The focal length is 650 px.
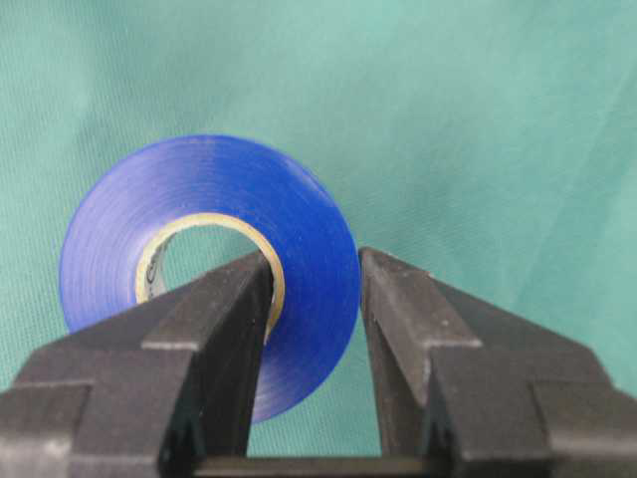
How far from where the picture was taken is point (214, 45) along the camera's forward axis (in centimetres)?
23.3

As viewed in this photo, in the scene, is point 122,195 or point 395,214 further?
point 395,214

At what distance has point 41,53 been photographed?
22.5cm

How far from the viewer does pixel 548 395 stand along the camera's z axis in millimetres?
79

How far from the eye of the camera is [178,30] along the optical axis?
232mm

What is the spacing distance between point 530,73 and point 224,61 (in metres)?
0.116

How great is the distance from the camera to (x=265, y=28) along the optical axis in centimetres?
23.6

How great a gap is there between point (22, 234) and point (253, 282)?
0.394 feet

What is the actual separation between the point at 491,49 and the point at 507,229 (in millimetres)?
70

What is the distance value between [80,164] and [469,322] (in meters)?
0.165

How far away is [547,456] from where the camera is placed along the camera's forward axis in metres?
0.076

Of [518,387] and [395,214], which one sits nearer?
[518,387]

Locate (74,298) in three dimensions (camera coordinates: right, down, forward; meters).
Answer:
(-0.057, 0.012, 0.152)

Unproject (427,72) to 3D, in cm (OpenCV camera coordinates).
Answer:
(4.2, -6.6, 24.2)

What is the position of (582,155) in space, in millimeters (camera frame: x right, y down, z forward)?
(102, -35, 245)

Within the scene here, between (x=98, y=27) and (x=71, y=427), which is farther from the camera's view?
(x=98, y=27)

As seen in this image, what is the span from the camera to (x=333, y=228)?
0.155 meters

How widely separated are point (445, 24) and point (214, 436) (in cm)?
19.4

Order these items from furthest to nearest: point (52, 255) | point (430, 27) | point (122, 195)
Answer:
point (430, 27)
point (52, 255)
point (122, 195)

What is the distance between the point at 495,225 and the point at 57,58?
0.167m

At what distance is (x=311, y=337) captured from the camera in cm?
15.7

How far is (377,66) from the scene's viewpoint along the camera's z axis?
239mm

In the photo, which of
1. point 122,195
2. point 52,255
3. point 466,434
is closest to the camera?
point 466,434
